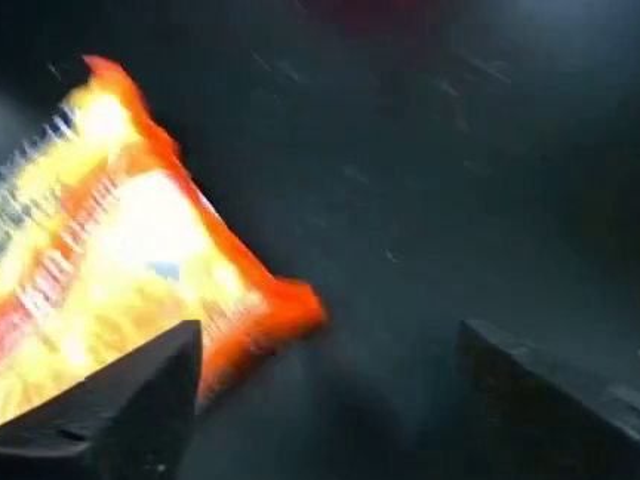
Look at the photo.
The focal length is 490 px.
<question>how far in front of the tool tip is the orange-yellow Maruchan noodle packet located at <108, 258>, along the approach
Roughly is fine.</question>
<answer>Around 5cm.</answer>
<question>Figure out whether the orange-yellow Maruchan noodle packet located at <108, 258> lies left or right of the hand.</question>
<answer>Left.</answer>
